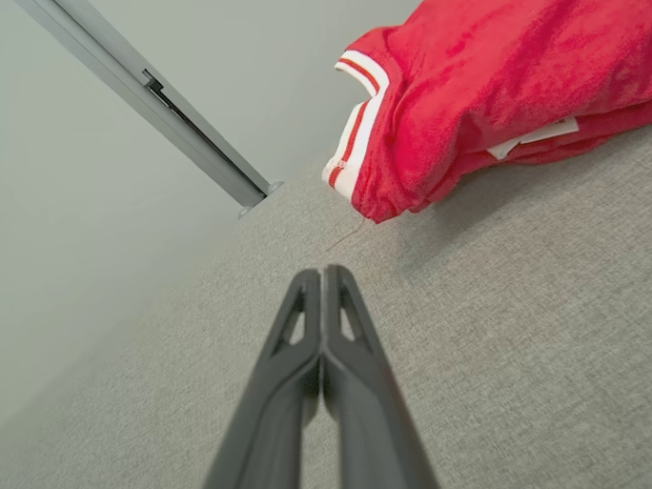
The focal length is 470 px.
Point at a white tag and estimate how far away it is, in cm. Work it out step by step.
Pixel: (566, 126)
Edges: (492, 154), (576, 122)
Size in the image = √((576 - 492)² + (154 - 122)²) = 90 px
Real size ≈ 3.9 cm
Distance from the camera = focal length · real size / size in the image = 470 · 3.9 / 90 = 20.4 cm
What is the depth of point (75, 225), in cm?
79.5
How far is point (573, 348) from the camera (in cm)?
17.0
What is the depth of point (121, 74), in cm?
69.0
